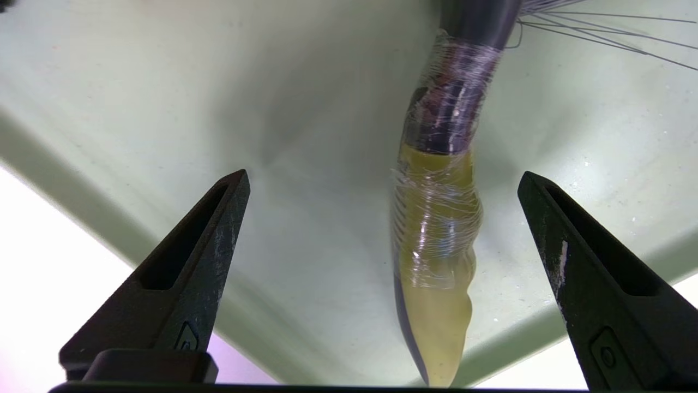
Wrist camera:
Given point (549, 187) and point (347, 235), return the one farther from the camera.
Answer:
point (347, 235)
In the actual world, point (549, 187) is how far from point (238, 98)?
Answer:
roughly 0.103 m
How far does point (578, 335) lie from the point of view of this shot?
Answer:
roughly 0.085 m
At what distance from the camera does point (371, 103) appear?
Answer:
roughly 0.122 m
